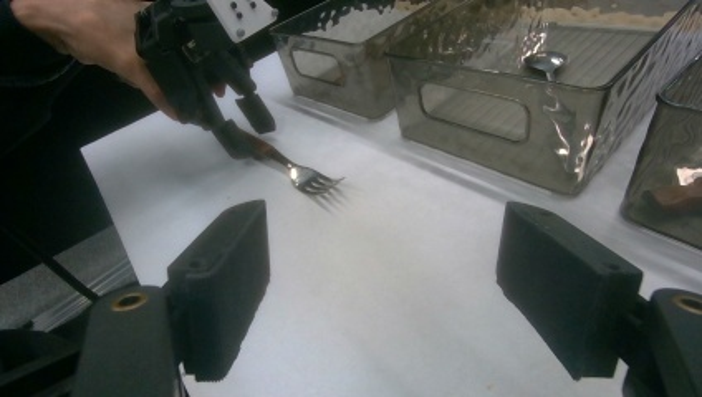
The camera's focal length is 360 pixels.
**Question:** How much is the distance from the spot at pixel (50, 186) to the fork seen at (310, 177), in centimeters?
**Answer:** 123.7 centimeters

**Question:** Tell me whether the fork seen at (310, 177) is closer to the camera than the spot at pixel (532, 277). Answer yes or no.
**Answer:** no

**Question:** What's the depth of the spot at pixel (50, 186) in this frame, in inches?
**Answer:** 44.6 inches

